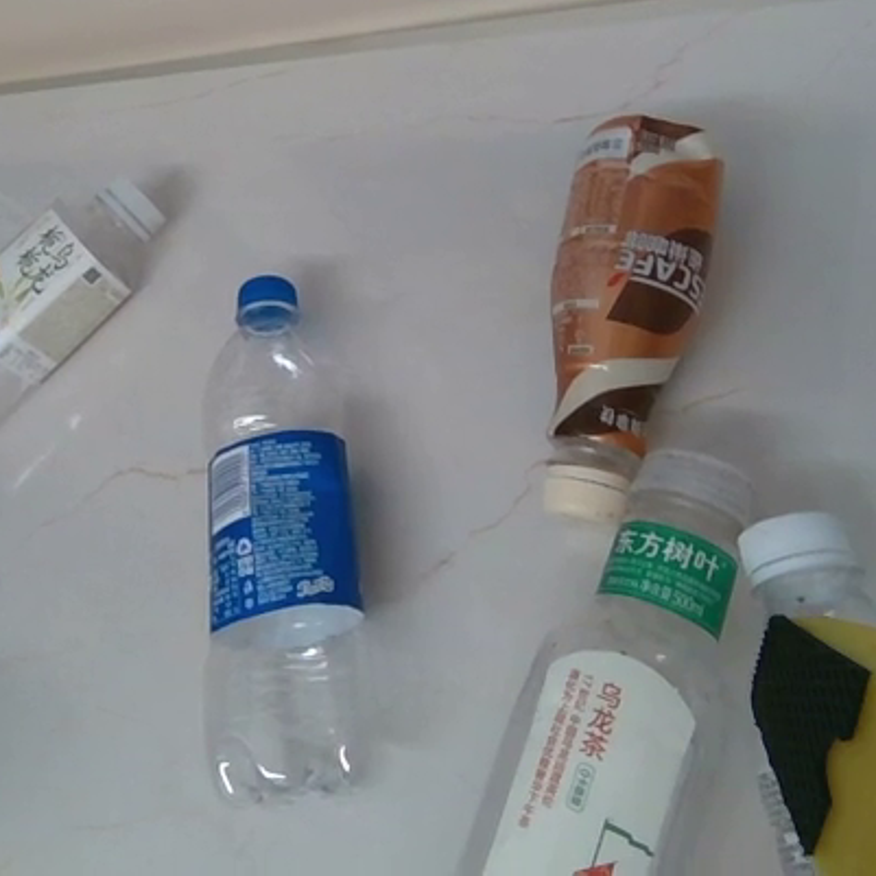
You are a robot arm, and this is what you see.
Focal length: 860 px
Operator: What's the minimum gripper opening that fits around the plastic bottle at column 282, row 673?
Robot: I'd estimate 5.9 centimeters.
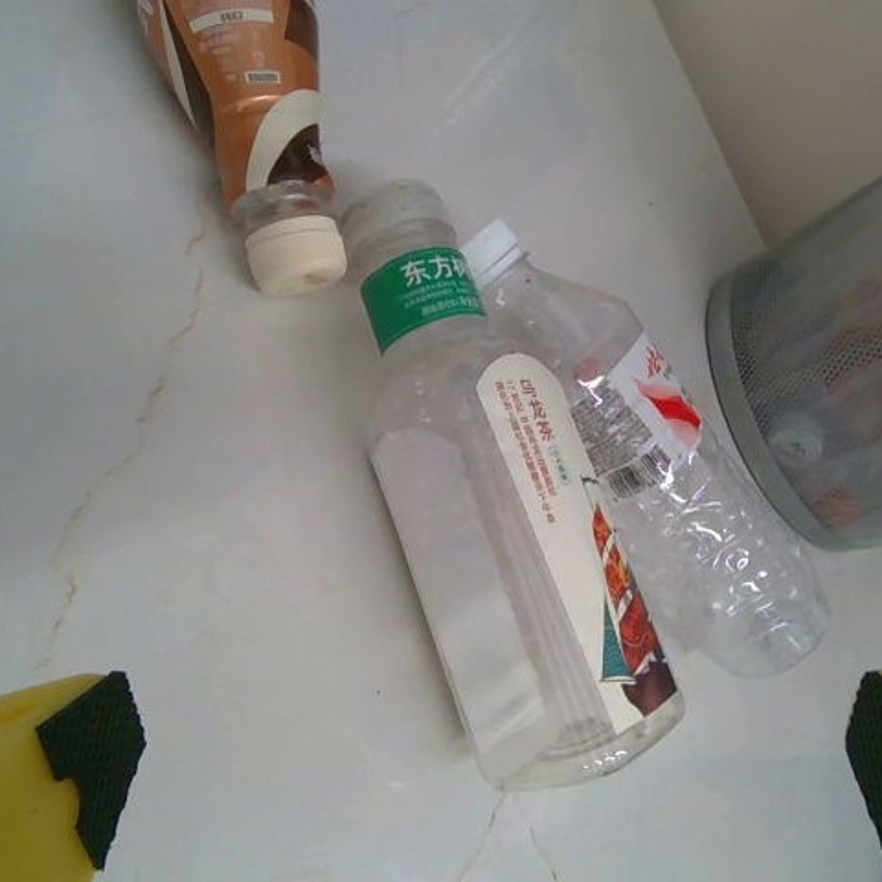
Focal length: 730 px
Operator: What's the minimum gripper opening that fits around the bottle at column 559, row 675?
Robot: I'd estimate 6.7 centimeters.
